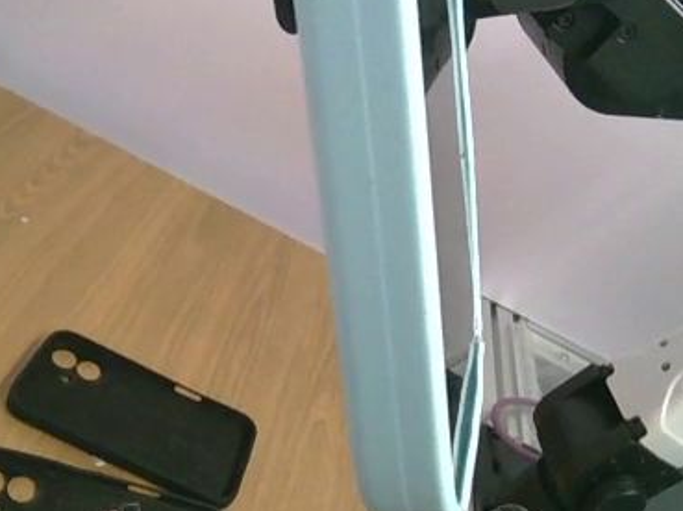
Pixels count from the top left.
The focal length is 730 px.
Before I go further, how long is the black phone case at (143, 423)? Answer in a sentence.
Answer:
At full length, the black phone case at (143, 423) measures close to 5.9 in.
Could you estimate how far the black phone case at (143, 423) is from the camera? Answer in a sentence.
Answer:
The black phone case at (143, 423) lies at roughly 18.0 in from the camera.
